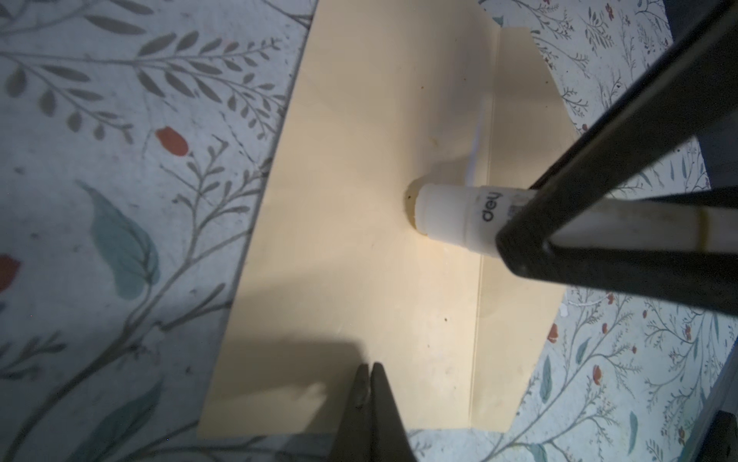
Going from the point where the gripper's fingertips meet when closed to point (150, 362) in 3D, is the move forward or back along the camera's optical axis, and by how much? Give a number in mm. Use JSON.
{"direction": "back", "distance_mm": 22}

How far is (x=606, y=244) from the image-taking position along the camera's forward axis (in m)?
0.072

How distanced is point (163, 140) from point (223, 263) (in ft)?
0.129

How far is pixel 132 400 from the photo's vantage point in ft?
0.228

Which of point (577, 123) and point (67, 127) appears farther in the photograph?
point (577, 123)

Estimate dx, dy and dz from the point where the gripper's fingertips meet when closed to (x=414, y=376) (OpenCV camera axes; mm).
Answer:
(20, 6, 15)

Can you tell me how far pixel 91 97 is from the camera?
2.87 inches

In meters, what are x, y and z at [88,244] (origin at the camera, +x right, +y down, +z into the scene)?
(-0.075, 0.003, 0.069)

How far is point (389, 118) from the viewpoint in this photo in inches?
4.60

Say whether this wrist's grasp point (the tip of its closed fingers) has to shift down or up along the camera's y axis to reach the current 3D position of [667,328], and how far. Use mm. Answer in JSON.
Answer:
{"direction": "down", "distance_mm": 32}

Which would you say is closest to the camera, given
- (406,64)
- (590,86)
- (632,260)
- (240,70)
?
(632,260)

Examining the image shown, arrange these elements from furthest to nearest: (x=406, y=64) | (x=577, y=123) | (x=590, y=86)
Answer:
(x=590, y=86) > (x=577, y=123) > (x=406, y=64)

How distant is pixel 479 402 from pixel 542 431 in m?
0.055

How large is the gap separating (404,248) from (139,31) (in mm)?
113

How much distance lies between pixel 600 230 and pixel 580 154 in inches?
0.86

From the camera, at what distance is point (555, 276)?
7.9 cm

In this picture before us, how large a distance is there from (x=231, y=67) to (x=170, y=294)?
0.240 feet

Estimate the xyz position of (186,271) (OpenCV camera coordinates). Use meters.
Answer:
(-0.055, 0.011, 0.078)

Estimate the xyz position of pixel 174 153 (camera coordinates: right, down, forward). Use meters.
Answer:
(-0.060, -0.022, 0.080)

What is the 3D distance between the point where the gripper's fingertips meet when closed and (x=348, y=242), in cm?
4.8

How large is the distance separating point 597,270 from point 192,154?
0.124m

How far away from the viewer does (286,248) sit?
91 mm

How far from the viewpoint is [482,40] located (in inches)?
6.16

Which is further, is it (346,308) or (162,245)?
(346,308)

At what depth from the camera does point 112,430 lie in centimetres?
6.7

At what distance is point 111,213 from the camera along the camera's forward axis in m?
0.072

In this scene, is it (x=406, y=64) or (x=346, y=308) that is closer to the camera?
(x=346, y=308)
